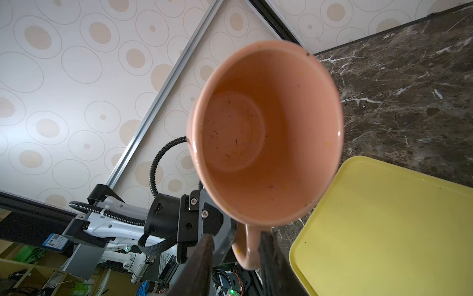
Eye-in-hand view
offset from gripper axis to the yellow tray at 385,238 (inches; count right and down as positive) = (9.6, 6.3)
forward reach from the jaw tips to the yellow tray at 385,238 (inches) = 4.4
